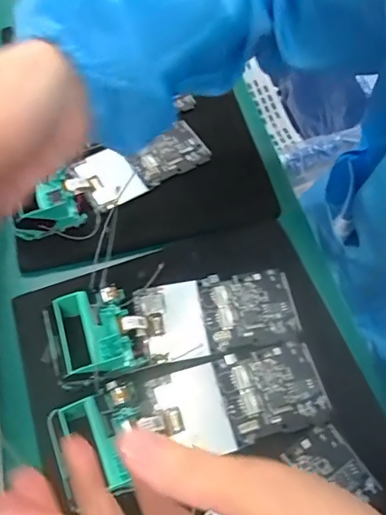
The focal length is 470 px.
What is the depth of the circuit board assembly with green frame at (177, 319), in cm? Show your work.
Endpoints: (57, 341), (292, 297)
True span ≈ 19.2 cm
Span in pixels = √((292 − 57)² + (341 − 297)²) = 239 px
Distance = focal length × true span / span in pixels = 470 × 19.2 / 239 = 37.8 cm
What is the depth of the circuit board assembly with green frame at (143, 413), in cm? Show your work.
Endpoints: (55, 461), (316, 368)
True span ≈ 20.3 cm
Span in pixels = √((316 − 55)² + (461 − 368)²) = 277 px
Distance = focal length × true span / span in pixels = 470 × 20.3 / 277 = 34.4 cm
